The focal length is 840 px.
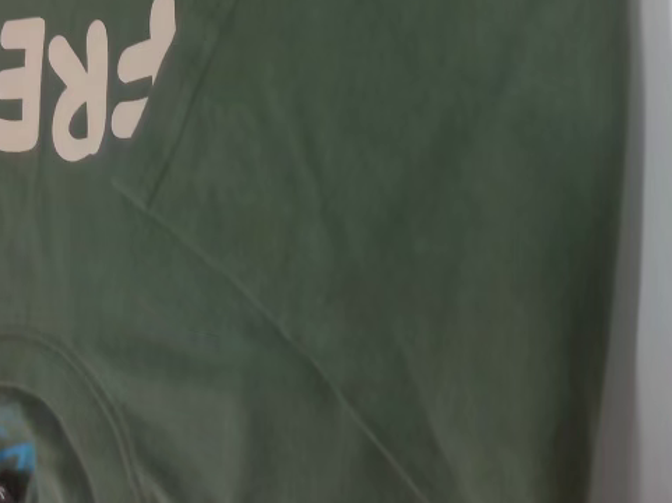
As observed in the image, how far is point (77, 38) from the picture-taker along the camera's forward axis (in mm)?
315

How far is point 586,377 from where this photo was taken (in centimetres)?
19.3

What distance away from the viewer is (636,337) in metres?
0.187

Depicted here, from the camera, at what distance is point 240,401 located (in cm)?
25.6

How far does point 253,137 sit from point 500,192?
8.6 cm

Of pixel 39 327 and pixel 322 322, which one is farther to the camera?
pixel 39 327

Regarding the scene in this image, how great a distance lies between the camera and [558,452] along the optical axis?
19.5cm

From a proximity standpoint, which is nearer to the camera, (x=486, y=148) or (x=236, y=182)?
(x=486, y=148)

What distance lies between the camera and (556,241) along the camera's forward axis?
197 mm

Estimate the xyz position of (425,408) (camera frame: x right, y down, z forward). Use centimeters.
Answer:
(2.2, 4.0, 21.6)

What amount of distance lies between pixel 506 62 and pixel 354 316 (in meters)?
0.078

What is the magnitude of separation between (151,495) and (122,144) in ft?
0.391

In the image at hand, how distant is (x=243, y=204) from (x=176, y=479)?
90 millimetres

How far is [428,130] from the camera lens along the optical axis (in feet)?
0.718

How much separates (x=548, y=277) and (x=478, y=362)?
2.7 centimetres

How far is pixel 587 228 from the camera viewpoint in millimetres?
194

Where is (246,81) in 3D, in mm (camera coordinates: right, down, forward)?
(-28, -53, 261)

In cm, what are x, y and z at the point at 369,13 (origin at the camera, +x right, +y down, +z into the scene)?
(0.9, -6.6, 23.3)

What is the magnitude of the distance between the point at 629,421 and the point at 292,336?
9.6 centimetres

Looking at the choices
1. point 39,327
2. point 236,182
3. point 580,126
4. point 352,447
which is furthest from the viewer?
point 39,327

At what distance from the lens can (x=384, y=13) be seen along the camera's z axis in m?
0.230

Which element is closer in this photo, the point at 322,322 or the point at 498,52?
the point at 498,52

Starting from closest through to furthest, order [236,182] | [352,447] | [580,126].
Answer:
[580,126] < [352,447] < [236,182]
